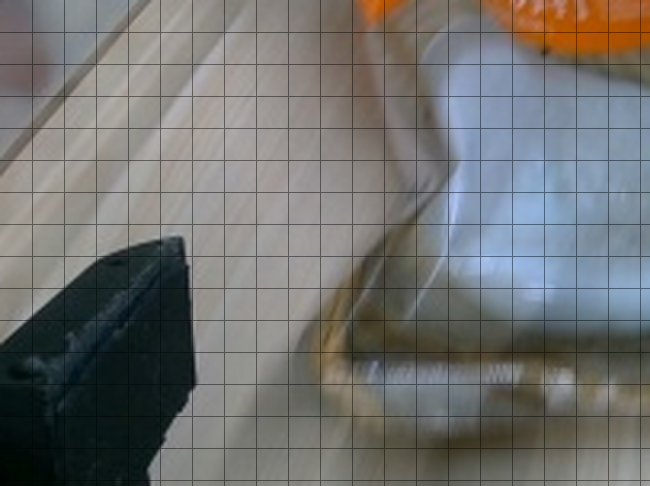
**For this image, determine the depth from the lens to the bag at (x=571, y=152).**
about 158 millimetres

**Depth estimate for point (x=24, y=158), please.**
about 202 millimetres

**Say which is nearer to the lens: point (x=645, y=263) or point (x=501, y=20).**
point (x=645, y=263)

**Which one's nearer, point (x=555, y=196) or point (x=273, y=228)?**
point (x=555, y=196)

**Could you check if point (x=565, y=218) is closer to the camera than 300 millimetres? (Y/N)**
Y

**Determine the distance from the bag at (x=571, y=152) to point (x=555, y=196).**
about 14 millimetres

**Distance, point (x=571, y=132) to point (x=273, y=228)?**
about 80 millimetres

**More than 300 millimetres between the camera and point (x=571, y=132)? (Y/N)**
N

